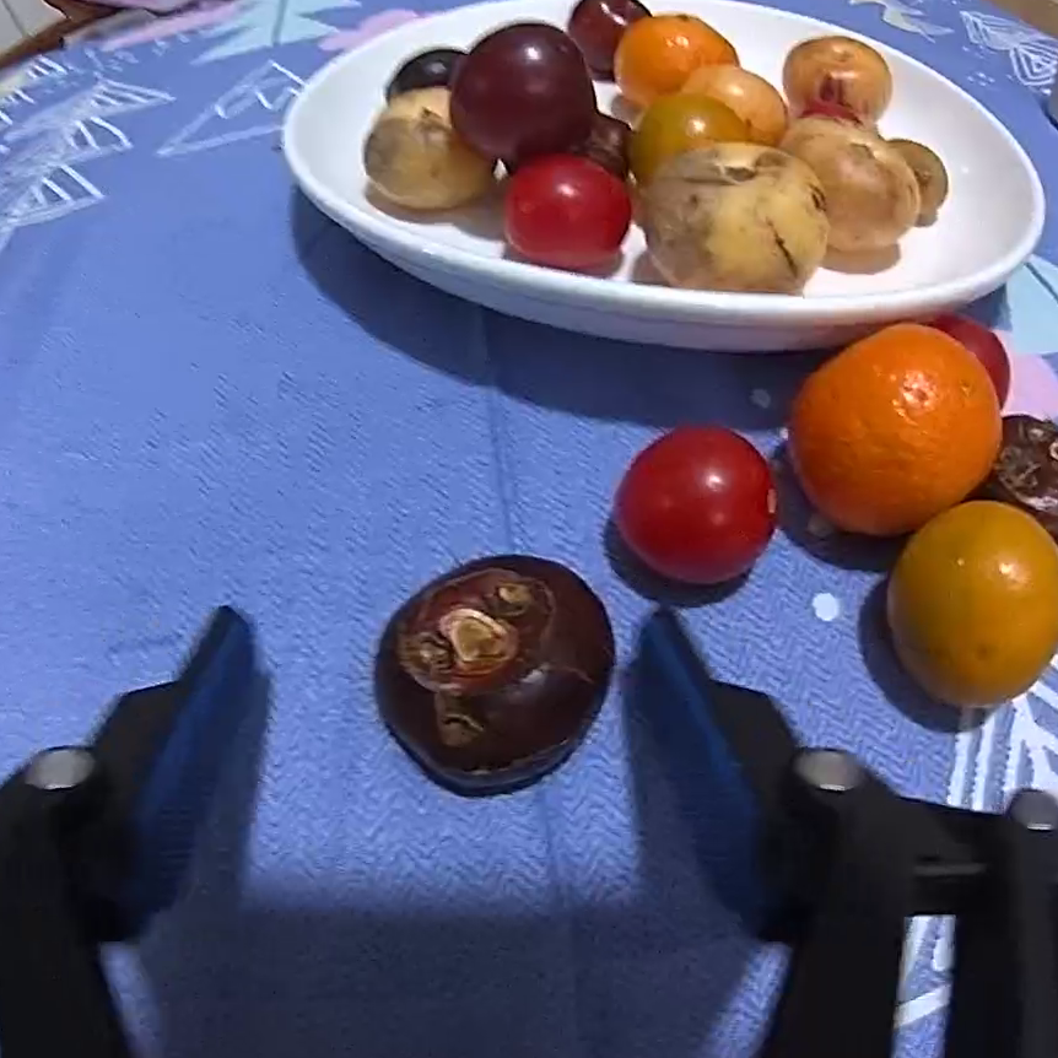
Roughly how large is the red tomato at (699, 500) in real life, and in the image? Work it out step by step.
Physical size ≈ 3.0 cm
Edge pixels: (655, 578), (738, 435)
Size in pixels = √((738 - 655)² + (578 - 435)²) = 165 px
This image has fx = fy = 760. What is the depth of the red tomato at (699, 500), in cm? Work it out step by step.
Distance = focal length · physical size / size in pixels = 760 · 3.0 / 165 = 13.8 cm
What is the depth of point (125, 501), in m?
0.171
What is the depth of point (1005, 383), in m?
0.147
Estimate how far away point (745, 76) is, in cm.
21.3
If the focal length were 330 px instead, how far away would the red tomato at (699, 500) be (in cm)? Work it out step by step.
Distance = focal length · physical size / size in pixels = 330 · 3.0 / 165 = 6.0 cm
